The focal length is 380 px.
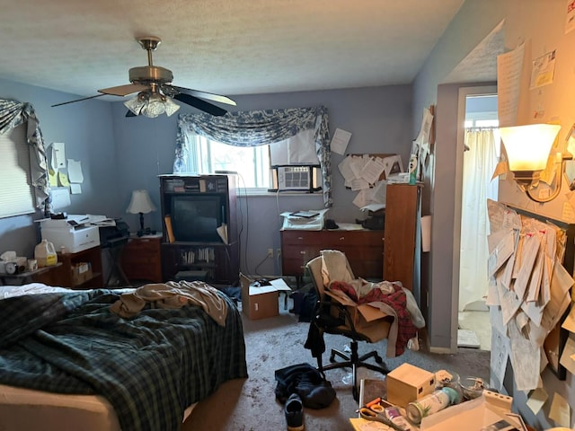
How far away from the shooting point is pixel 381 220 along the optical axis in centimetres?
415

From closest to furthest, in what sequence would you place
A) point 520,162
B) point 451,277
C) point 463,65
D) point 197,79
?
point 520,162
point 463,65
point 451,277
point 197,79

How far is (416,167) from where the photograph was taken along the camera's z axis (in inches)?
139

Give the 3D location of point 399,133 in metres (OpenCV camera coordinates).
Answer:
(1.30, -0.95, 4.46)

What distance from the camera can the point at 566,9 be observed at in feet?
3.45

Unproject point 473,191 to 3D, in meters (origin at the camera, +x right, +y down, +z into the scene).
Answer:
(1.81, -0.23, 3.74)

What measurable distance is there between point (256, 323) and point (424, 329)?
1.52 metres

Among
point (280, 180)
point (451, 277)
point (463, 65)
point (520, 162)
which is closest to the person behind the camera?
point (520, 162)

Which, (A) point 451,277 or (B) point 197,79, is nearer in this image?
(A) point 451,277

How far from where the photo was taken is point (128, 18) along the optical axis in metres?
2.18

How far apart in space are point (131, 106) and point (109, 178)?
267 cm

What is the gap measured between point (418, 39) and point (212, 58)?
5.14 feet

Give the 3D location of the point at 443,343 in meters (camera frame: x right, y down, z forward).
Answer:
(1.23, 1.01, 3.04)

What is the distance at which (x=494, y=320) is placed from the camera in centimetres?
162

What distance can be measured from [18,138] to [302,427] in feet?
12.2

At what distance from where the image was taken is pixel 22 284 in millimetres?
3502

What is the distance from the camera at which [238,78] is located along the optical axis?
3816mm

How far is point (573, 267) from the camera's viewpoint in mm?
1051

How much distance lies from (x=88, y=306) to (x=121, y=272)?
233 cm

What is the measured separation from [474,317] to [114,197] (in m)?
4.55

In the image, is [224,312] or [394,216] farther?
[394,216]

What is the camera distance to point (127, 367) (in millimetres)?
1830

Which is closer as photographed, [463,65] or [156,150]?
[463,65]
